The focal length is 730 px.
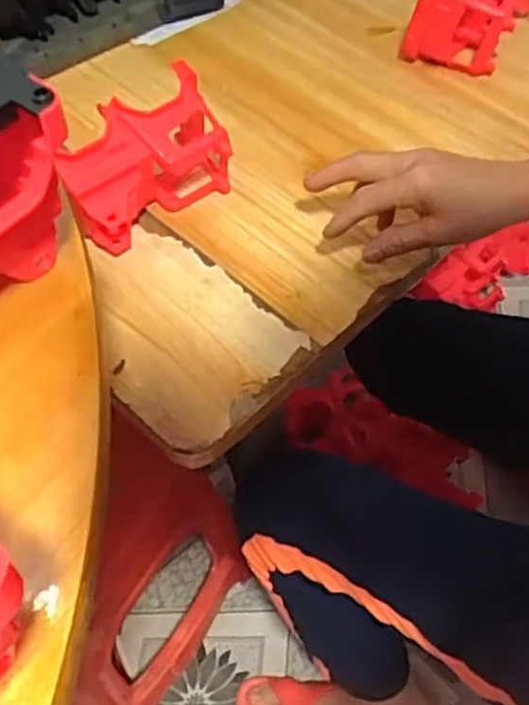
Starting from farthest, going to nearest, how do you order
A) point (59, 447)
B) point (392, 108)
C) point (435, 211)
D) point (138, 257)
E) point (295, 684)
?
point (295, 684), point (392, 108), point (138, 257), point (435, 211), point (59, 447)

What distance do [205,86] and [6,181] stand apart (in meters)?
0.441

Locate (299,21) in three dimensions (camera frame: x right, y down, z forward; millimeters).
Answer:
(37, -350, 791)

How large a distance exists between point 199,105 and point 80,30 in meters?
0.236

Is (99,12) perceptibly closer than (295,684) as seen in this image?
Yes

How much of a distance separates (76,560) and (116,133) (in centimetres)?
38.7

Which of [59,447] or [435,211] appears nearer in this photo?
[59,447]

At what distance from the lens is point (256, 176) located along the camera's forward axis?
636 mm

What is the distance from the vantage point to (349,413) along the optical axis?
1.028 m

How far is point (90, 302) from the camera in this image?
333 mm

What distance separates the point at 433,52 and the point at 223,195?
0.269 m

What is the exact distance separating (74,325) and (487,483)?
78.6 cm

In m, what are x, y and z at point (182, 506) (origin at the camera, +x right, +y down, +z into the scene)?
(-0.085, 0.160, 0.745)

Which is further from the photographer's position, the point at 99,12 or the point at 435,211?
the point at 99,12

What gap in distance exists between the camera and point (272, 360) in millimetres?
531

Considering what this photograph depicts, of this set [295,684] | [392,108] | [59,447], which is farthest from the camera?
[295,684]

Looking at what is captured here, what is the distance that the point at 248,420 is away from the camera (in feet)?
1.677

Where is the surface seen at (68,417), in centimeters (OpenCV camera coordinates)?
(-8.1, 2.7, 29.7)

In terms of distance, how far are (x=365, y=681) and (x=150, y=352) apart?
40.8cm

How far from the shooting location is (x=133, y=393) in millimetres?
516

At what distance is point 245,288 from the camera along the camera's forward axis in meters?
0.567

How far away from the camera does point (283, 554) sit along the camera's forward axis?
1.861 feet

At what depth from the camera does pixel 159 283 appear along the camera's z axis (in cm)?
57.9
